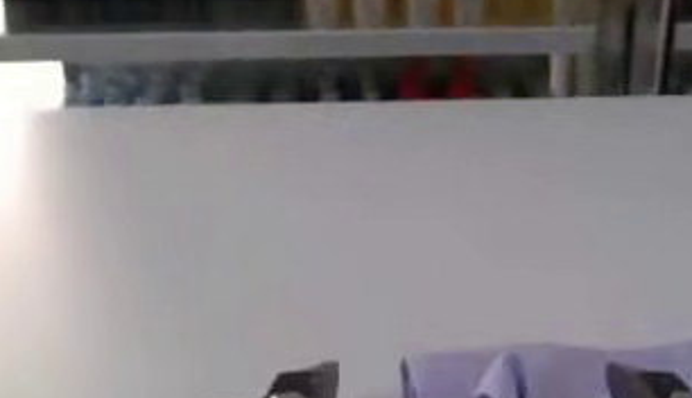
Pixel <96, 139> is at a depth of 55.0 cm.
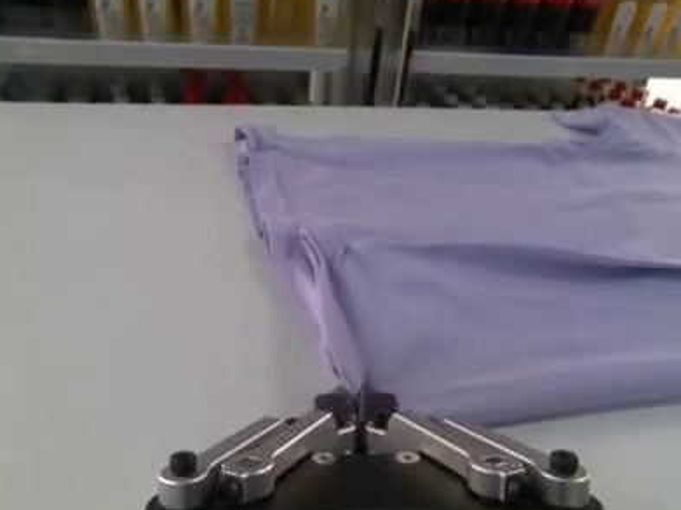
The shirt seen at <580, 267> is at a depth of 35.6 cm.
